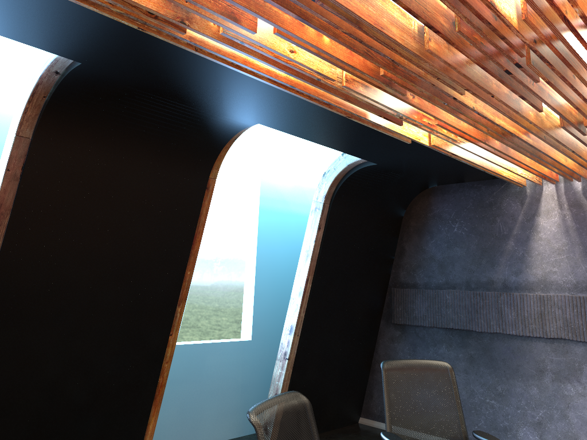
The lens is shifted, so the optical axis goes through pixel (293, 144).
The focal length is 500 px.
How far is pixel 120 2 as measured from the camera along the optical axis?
2263 millimetres

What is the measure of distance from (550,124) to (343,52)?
6.89 feet

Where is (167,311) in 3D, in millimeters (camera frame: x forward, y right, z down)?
(4439, -1111, 1478)

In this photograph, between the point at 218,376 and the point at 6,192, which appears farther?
the point at 218,376

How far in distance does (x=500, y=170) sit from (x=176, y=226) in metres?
3.30

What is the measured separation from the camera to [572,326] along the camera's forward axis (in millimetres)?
5201

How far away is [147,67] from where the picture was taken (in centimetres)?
323

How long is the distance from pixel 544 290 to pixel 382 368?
280 centimetres

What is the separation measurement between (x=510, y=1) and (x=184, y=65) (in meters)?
1.91

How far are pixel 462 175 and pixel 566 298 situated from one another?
5.46ft

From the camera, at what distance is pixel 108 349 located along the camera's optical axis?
13.4ft

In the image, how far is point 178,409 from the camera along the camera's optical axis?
533cm

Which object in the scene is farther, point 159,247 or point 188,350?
point 188,350

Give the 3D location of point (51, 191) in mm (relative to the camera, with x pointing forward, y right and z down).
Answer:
(3659, -1759, 342)

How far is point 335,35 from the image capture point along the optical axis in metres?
2.49

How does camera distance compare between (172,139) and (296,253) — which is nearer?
(172,139)

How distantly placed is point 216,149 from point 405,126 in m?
1.67

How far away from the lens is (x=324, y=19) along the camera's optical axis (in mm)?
2349

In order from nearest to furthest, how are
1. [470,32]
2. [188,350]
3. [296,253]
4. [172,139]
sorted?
[470,32] → [172,139] → [188,350] → [296,253]

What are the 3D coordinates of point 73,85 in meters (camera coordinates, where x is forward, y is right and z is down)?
(3.46, -1.52, -0.41)

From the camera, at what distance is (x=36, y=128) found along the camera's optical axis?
354 centimetres

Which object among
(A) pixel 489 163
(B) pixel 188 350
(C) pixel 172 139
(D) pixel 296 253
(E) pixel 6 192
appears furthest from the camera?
(D) pixel 296 253

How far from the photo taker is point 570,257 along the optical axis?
5376 mm
